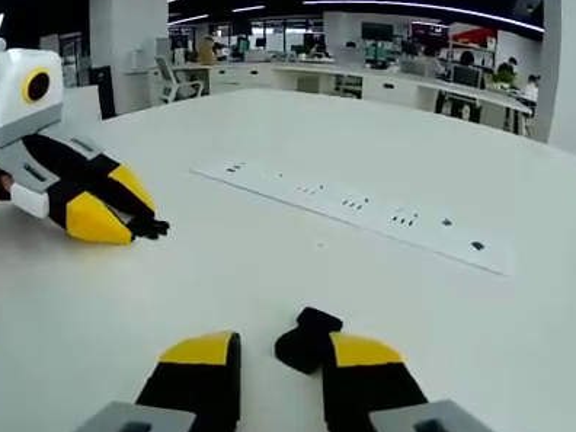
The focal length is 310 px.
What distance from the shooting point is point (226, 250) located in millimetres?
192

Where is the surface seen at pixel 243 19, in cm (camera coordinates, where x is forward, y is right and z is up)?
(478.5, -80.0, 360.7)

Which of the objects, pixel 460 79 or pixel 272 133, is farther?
pixel 460 79

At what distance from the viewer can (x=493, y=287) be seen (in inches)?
6.21

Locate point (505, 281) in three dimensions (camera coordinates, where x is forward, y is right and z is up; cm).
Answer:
(16.1, 14.2, -4.4)

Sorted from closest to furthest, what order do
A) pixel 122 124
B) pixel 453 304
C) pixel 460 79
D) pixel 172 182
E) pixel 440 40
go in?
pixel 453 304, pixel 172 182, pixel 122 124, pixel 460 79, pixel 440 40

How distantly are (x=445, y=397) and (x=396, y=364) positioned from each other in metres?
0.046

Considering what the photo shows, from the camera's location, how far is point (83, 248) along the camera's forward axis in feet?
0.610

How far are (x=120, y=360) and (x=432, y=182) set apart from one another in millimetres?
307

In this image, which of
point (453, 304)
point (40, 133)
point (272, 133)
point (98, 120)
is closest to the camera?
point (453, 304)

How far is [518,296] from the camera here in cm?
14.9

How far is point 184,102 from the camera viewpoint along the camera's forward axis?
2.337 ft

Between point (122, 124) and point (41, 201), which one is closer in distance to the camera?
point (41, 201)

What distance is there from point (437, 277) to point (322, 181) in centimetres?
15.2

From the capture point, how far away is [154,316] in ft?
0.464

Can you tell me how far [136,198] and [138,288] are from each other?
8.4 centimetres

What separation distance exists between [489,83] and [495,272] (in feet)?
15.176

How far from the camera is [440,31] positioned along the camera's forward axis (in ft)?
11.861

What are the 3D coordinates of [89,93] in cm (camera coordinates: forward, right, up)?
(159.1, -129.9, 79.1)

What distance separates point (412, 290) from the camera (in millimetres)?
161

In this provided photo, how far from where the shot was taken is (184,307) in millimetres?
148

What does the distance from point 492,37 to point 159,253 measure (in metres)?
6.385
